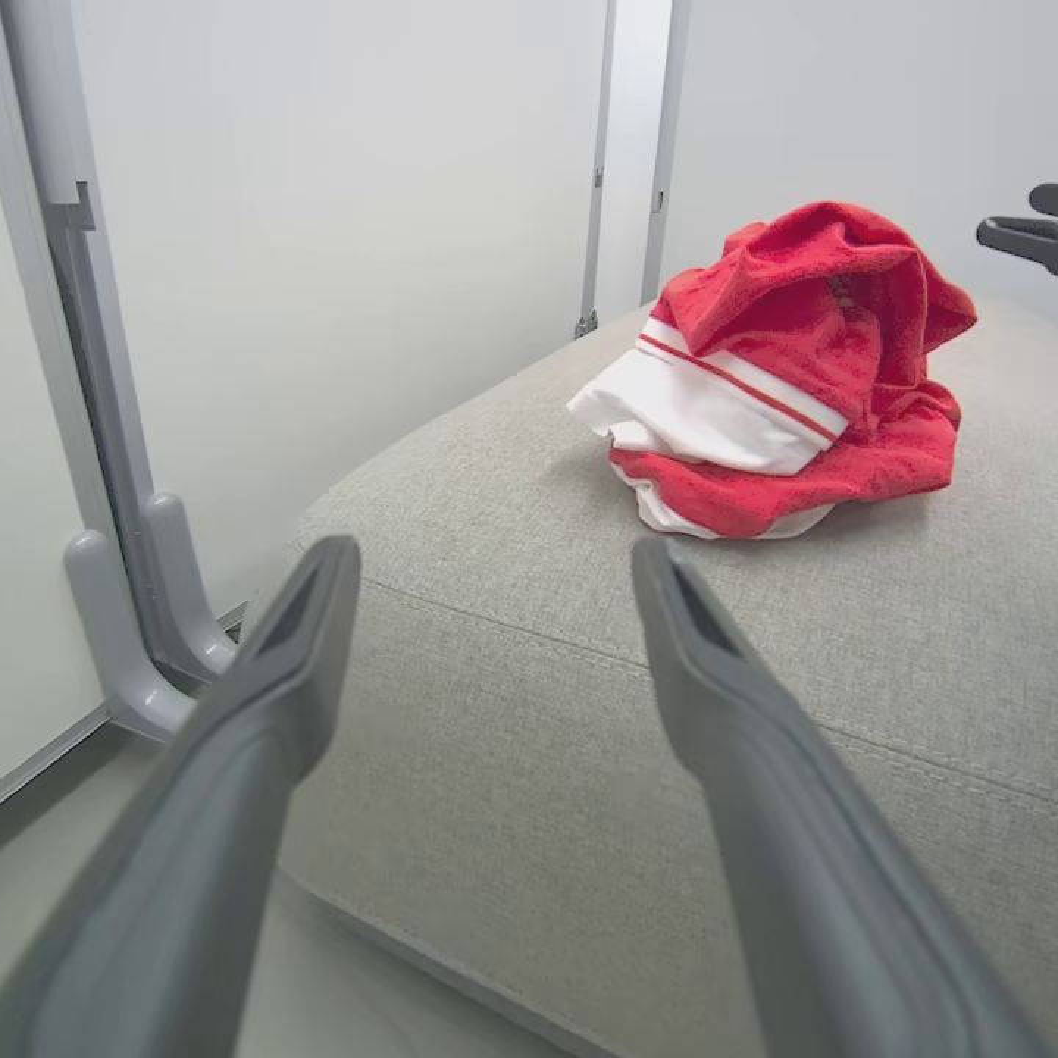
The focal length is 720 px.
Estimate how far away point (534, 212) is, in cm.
120.4
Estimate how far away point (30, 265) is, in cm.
49.0
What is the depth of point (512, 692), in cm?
31.9
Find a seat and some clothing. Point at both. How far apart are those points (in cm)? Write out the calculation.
Seat: at (974, 663), depth ≈ 27.9 cm
Clothing: at (795, 366), depth ≈ 32.1 cm
Offset in the image plane ≈ 13.6 cm
Depth offset = 32.1 − 27.9 = 4.2 cm
Total distance = √(offset in the image plane² + depth offset²) = √(13.6² + 4.2²) = 14.2 cm
